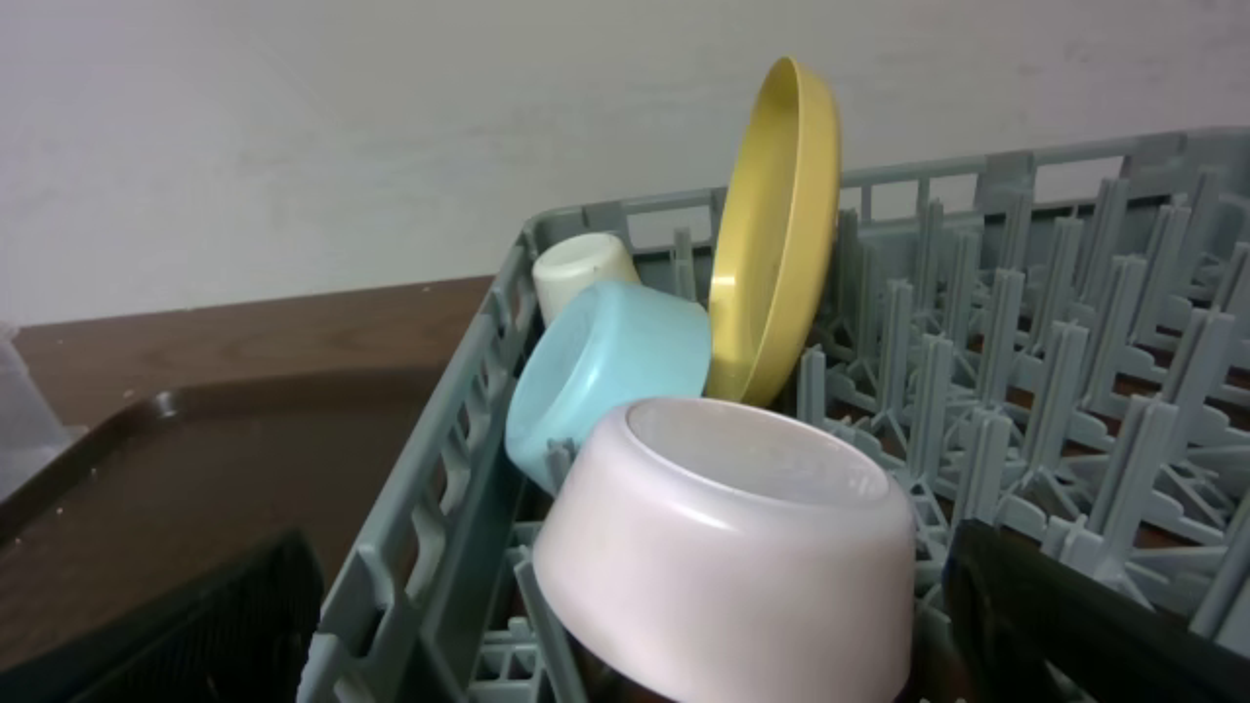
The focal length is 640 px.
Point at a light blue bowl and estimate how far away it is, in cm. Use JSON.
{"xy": [622, 352], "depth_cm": 26.0}
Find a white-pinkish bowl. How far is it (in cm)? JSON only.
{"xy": [727, 549], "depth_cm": 15.2}
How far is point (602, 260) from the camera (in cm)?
36.5
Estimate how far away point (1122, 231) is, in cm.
44.3
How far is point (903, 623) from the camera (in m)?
0.17
